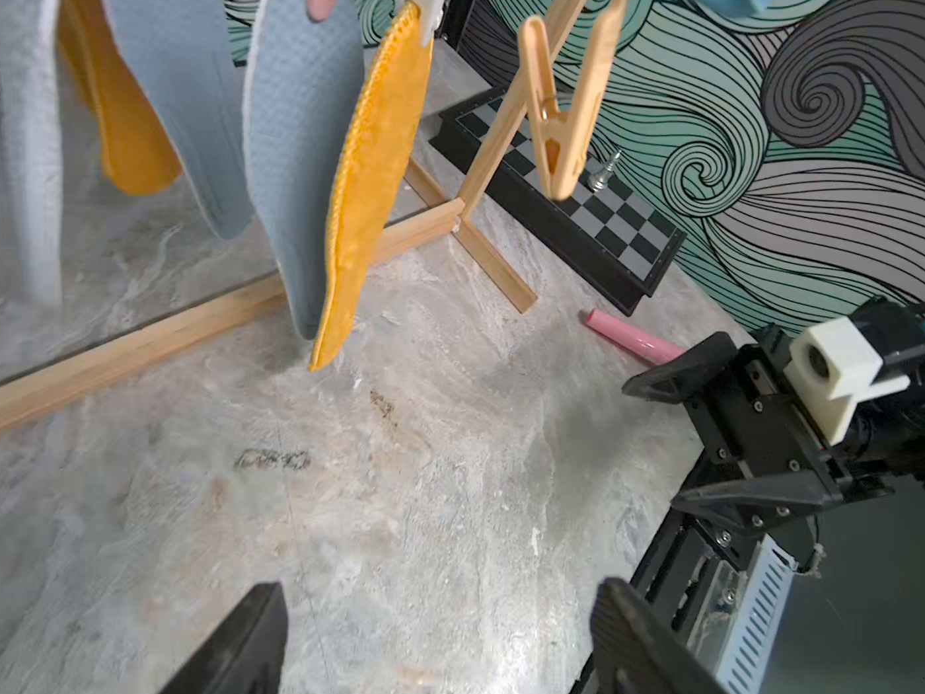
<question>As the gripper's camera sees it, which way, up or down, to aim at the grey-blue insole at <306, 65>?</question>
<answer>up</answer>
<question>What's the forward offset of the fuzzy orange insole at <380, 131> from the fingertips along the tool axis? Report lengths in millimeters. Number only.</question>
<answer>191</answer>
<question>How far to go forward till I'm level with the grey-blue insole at <306, 65>? Report lengths in millimeters. Number only.</question>
<answer>183</answer>
<question>The fuzzy orange insole at <380, 131>: how far above or below the gripper axis, as the wrist camera sees it? Report lengths in millimeters.</question>
<answer>77 up</answer>
<question>Need the left-right offset of the fuzzy orange insole at <380, 131> wrt the fingertips. Report lengths in millimeters.</question>
<answer>29 to the left</answer>
